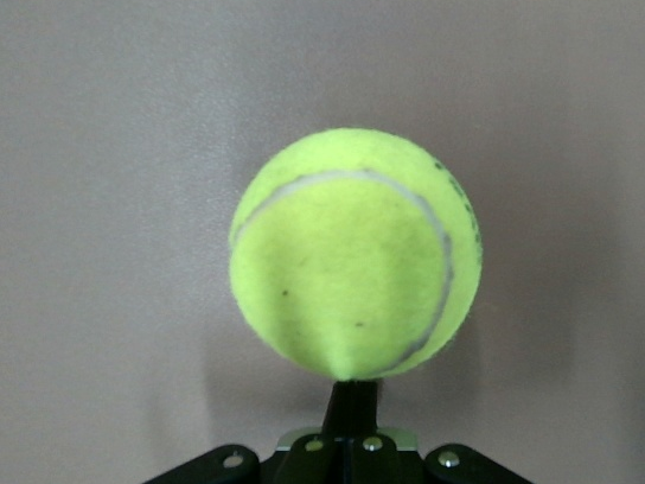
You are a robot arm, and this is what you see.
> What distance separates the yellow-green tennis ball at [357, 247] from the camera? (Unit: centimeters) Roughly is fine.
10 centimeters
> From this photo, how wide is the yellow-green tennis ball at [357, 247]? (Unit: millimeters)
60 millimeters
